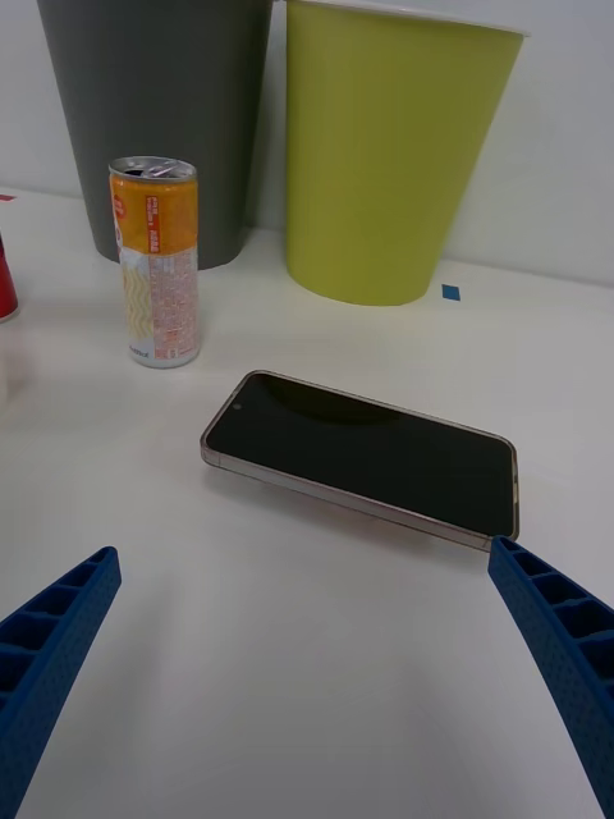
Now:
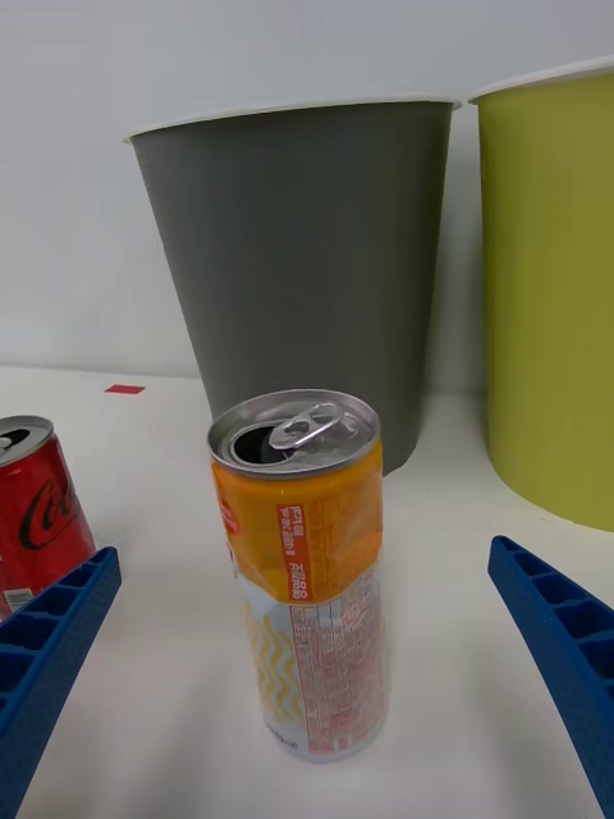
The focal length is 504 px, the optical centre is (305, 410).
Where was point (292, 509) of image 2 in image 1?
[152, 199]
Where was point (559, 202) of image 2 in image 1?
[317, 84]
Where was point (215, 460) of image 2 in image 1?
[114, 173]
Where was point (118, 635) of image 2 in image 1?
[31, 325]
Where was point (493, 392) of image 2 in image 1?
[287, 214]
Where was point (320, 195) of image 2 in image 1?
[177, 47]
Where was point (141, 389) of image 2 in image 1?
[12, 198]
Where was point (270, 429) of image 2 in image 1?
[142, 171]
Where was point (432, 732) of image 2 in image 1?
[220, 362]
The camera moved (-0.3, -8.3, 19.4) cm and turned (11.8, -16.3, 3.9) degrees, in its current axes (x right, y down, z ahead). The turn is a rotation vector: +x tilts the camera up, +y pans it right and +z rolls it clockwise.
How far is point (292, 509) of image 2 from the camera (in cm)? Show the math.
Same point in image 1: (152, 199)
Lens distortion: small
With the camera's turn undone = (152, 199) rotated by (-11.8, 16.3, -3.9) degrees = (295, 325)
Parallax in y = 325 - 509 = -184 px
Pixels from centre = 325 - 410 = -85 px
Depth = (focal length * move down - pixels from centre * move ahead) / parallax = (504 * (-8.3) - (-85) * 19.4) / (-184) = (-4183.2 - (-1649)) / (-184) = -2534.2 / (-184) = 13.8 cm
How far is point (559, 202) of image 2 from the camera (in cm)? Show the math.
Same point in image 1: (317, 84)
Lens distortion: small
With the camera's turn undone = (317, 84) rotated by (-11.8, 16.3, -3.9) degrees = (439, 202)
Parallax in x = 439 - 559 = -120 px
Pixels from centre = 439 - 305 = 134 px
Depth = (focal length * move right - pixels from centre * move ahead) / parallax = (504 * (-0.3) - 134 * 19.4) / (-120) = (-151.2 - 2599.6) / (-120) = -2750.8 / (-120) = 22.9 cm
